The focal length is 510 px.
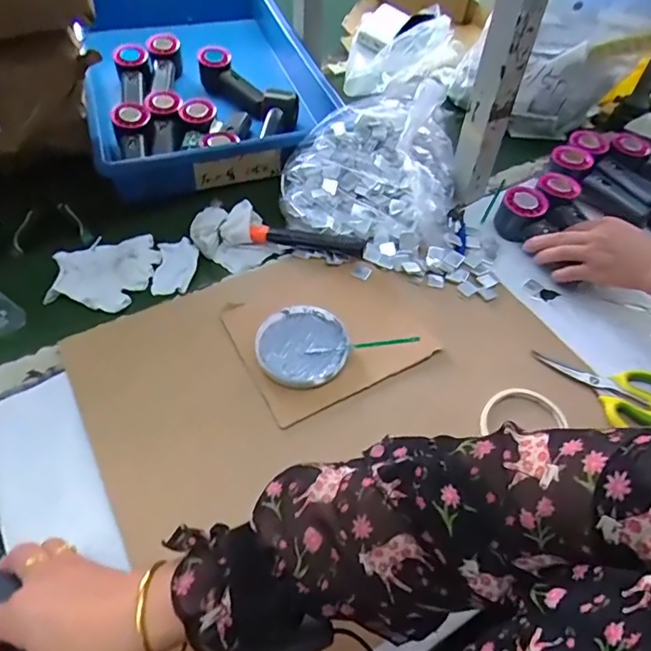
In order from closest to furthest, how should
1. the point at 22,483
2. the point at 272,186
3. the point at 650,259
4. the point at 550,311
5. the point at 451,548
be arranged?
the point at 451,548 < the point at 22,483 < the point at 650,259 < the point at 550,311 < the point at 272,186

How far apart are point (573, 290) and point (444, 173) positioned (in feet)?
0.769

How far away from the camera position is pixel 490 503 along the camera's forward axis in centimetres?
30.1

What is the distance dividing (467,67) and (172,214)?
1.904ft

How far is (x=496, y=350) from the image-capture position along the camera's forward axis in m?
0.576

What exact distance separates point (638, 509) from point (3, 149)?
832 mm

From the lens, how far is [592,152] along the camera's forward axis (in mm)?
741

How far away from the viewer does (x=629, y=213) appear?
745mm

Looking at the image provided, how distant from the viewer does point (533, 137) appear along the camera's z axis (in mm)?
894

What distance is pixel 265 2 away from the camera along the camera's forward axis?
1033 mm

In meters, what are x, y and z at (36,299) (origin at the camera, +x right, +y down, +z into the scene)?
(-0.341, -0.031, 0.600)

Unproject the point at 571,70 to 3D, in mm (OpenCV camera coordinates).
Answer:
(360, -373, 743)

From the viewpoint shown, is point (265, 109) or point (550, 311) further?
point (265, 109)

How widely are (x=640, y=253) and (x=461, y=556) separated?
43.7 cm

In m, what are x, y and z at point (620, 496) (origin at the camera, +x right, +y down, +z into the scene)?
(0.144, 0.083, 0.248)

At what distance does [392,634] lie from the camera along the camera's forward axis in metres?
0.352

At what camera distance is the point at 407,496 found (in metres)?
0.313

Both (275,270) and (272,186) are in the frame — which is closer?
(275,270)

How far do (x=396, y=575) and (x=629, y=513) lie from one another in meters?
0.140

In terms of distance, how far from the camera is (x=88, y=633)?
312 mm

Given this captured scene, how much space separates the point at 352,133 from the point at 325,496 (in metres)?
0.583

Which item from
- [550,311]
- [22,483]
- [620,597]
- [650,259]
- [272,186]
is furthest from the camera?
[272,186]

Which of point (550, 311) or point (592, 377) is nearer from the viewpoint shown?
point (592, 377)
